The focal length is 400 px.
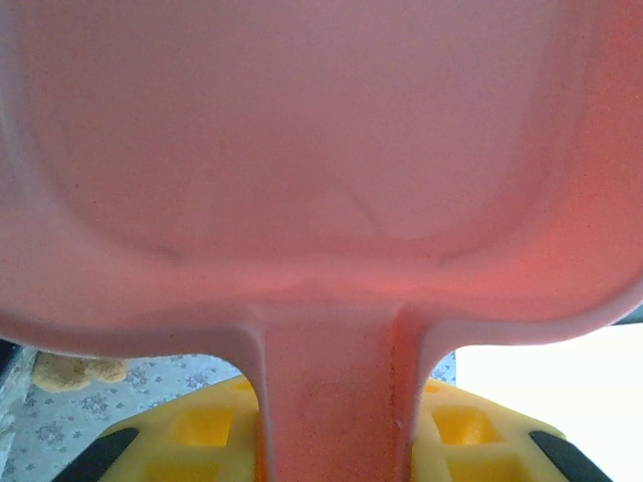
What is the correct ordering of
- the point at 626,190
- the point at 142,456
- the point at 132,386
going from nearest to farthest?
1. the point at 142,456
2. the point at 626,190
3. the point at 132,386

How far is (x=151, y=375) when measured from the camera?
83.1cm

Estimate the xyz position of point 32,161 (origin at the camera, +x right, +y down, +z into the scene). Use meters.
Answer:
(-0.061, -0.017, 0.081)

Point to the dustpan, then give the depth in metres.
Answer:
(322, 151), 0.089 metres

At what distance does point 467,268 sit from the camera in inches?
3.49

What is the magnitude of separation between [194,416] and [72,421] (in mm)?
911

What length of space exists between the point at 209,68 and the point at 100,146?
0.03m

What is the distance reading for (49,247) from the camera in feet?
0.24

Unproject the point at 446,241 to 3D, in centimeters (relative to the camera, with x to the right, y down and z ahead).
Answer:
(2.8, 0.0, 9.3)

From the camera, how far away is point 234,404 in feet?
0.23

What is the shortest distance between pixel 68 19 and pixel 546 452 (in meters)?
0.12

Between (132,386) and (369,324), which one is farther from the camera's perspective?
(132,386)

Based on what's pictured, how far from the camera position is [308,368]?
0.203ft

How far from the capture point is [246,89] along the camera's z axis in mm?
85

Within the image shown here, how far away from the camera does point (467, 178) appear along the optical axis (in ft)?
0.30

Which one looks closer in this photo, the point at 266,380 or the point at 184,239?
the point at 266,380

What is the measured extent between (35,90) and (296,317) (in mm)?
73

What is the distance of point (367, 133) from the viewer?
3.50 inches
